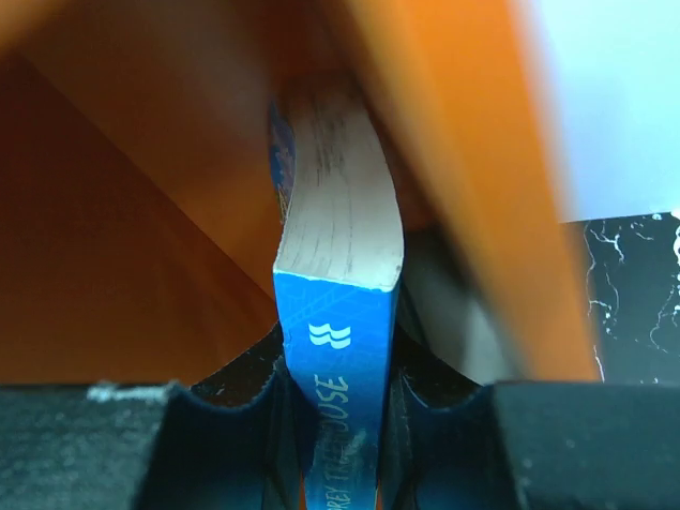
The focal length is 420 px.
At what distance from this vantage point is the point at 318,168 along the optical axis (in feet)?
0.309

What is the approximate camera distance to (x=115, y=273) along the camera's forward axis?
0.179 m

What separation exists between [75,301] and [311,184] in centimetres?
11.6

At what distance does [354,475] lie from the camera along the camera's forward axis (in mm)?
110

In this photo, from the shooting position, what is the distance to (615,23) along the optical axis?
0.842 ft

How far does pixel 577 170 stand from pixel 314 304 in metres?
0.347

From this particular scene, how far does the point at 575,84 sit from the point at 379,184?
27.8 centimetres

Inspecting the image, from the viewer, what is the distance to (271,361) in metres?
0.100

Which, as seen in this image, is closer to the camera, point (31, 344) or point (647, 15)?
point (31, 344)

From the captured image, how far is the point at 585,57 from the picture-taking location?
0.277 meters

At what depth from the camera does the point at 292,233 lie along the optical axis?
82 mm

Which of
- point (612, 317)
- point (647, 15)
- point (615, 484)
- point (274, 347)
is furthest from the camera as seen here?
point (612, 317)

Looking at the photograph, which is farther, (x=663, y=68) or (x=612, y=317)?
(x=612, y=317)

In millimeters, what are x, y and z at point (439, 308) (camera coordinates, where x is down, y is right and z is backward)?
(19, 36, -150)

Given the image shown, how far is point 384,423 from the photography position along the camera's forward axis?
9.7 cm

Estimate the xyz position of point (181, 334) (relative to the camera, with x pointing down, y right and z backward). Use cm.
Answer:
(3.9, -7.7, -20.4)

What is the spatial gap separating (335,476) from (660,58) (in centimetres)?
31.6

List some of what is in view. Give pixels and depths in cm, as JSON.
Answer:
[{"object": "blue book", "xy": [342, 351], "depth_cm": 8.6}]
